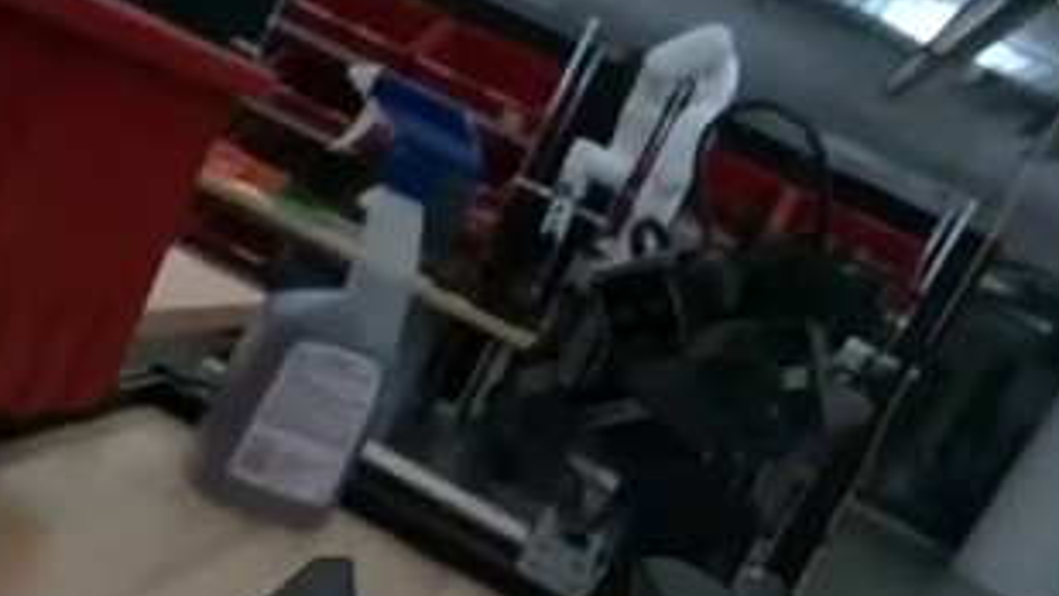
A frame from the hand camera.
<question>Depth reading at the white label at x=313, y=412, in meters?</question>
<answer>0.669 m</answer>
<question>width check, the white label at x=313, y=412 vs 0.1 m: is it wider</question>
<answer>no</answer>
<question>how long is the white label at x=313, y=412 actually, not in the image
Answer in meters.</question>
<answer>0.098 m</answer>
